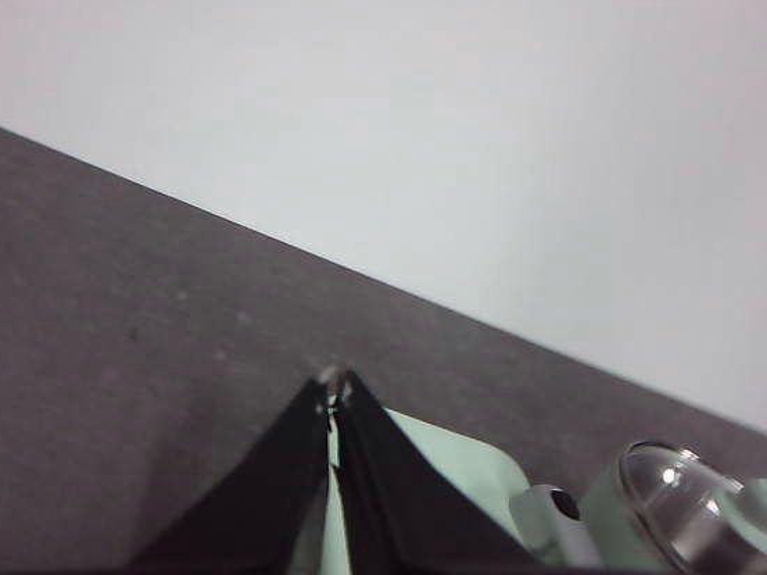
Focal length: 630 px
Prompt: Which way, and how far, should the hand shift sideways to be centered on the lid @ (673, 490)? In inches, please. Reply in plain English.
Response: The side-to-side move that centers the gripper on the lid @ (673, 490) is 9.8 inches to the right.

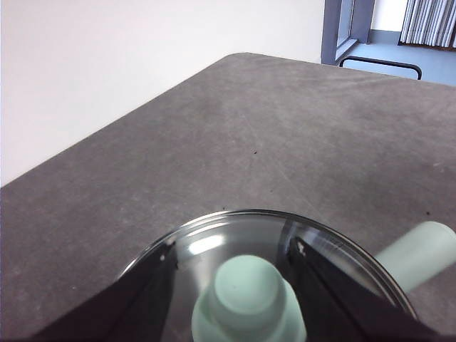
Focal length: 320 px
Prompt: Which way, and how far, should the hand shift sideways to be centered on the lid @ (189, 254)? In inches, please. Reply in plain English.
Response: The side-to-side move that centers the gripper on the lid @ (189, 254) is 1.2 inches to the left.

